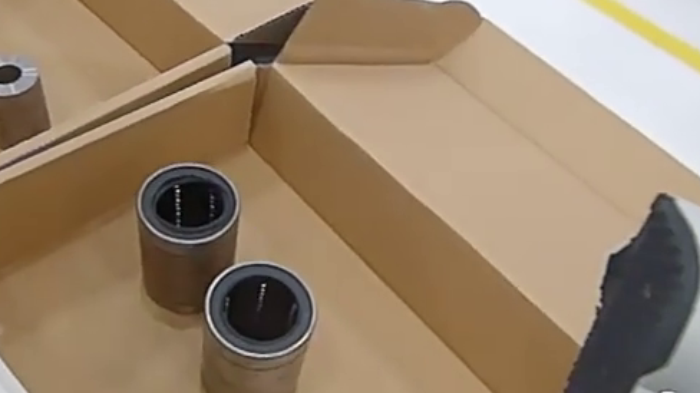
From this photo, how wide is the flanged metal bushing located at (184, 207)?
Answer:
4.7cm
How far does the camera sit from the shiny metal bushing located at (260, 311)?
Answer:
34.9cm
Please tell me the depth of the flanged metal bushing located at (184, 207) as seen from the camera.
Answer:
36.9cm
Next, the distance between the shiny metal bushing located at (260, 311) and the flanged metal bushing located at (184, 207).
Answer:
7.1cm
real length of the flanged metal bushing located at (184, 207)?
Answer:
8.2cm
